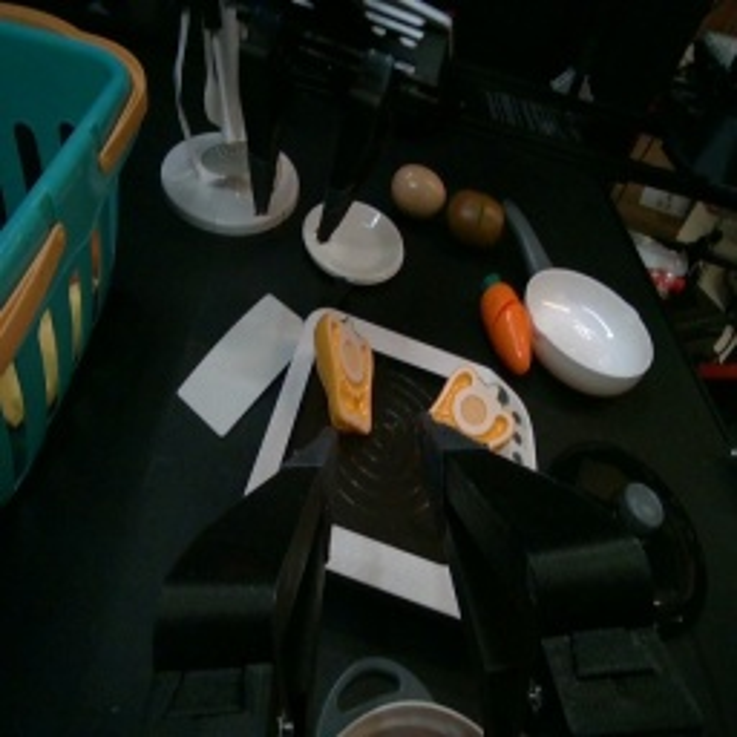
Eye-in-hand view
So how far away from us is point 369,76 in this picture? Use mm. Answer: The camera is 226 mm from point 369,76.
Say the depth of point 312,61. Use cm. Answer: I'd estimate 24 cm.
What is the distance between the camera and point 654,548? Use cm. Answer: Depth: 33 cm.
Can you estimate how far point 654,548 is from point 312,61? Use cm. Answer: My estimate is 34 cm.
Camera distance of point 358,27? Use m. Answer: Estimated at 0.23 m.
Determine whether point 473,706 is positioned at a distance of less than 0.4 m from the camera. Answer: yes
